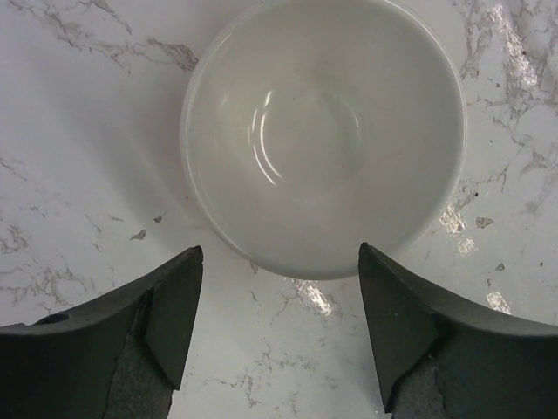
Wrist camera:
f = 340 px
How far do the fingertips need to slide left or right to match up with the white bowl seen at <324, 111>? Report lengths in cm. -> 2.3 cm to the right, roughly.
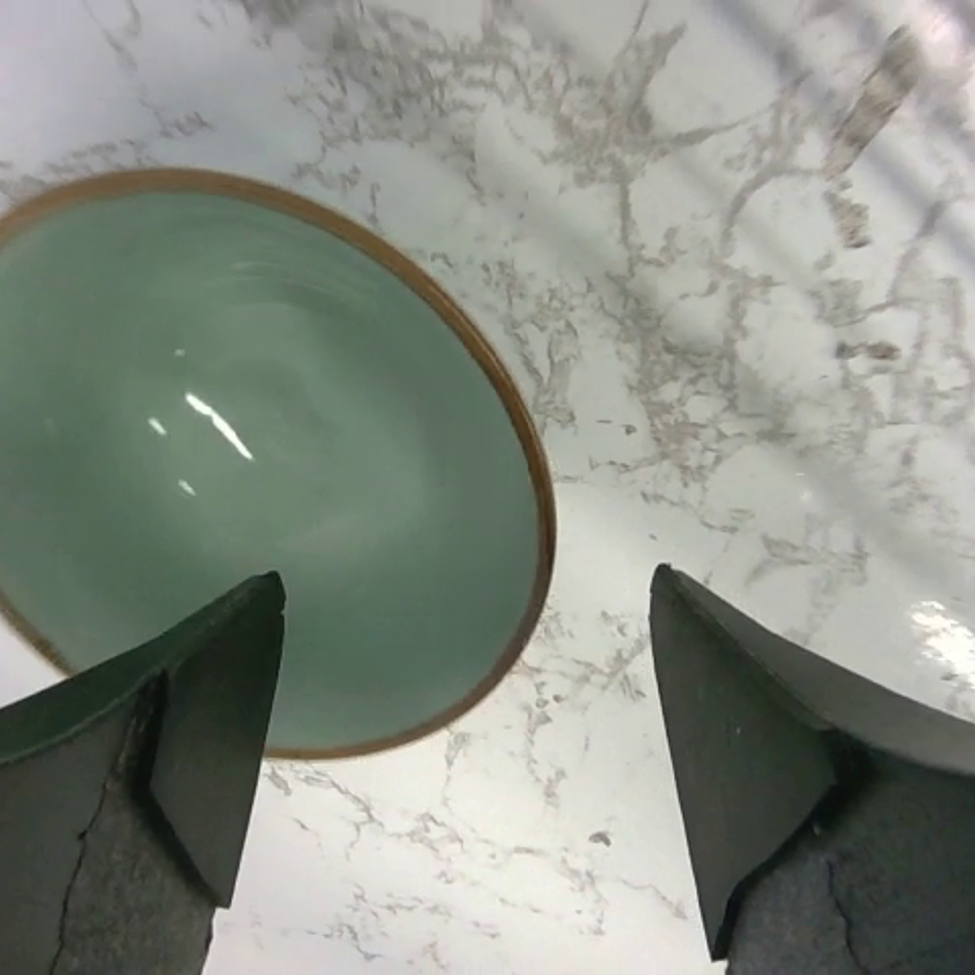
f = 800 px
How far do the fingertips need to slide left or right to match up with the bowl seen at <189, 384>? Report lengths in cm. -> 6.1 cm to the left, roughly.
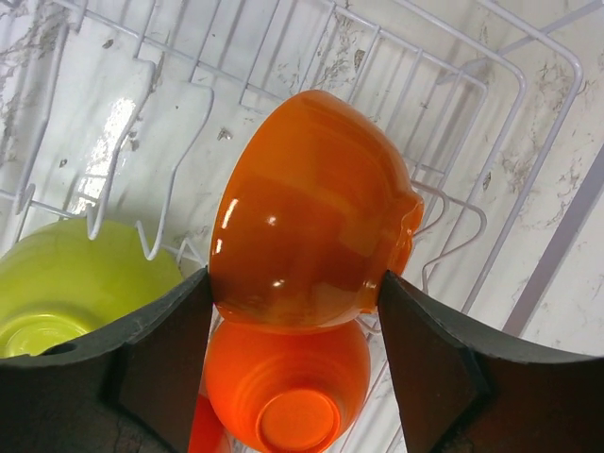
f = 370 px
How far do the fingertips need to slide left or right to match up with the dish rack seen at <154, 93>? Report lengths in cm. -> 8.8 cm to the left, roughly.
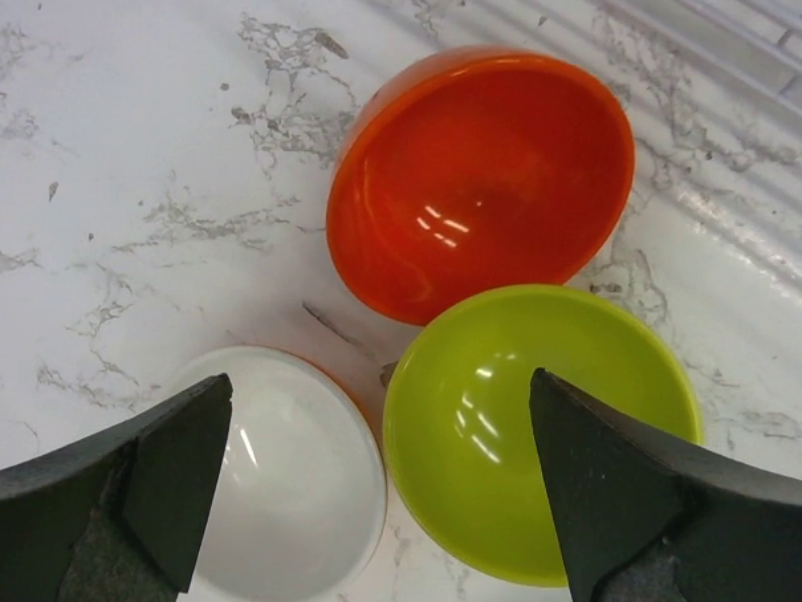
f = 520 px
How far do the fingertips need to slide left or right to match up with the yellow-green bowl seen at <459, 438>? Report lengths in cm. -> 3.3 cm to the right, roughly.
